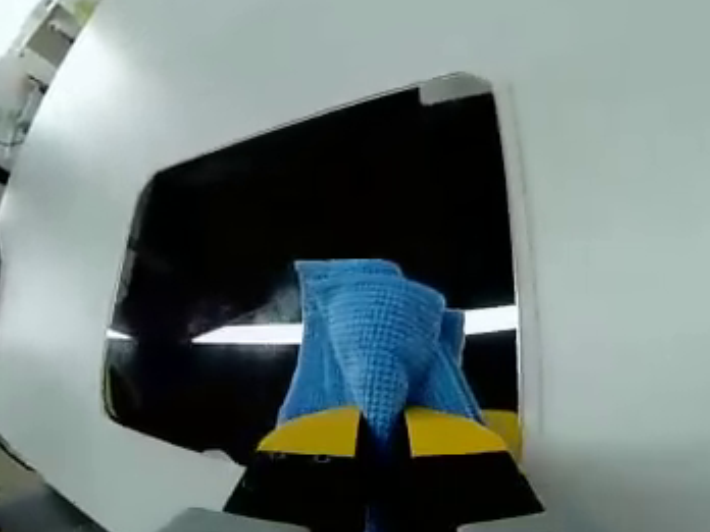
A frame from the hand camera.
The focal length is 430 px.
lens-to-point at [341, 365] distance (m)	0.110
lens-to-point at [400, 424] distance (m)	0.100
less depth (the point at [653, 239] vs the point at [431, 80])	point at [653, 239]
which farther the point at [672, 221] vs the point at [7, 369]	point at [7, 369]
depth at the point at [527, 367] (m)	0.120
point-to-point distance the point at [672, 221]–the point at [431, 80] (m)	0.114
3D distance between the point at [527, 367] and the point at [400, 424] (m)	0.046
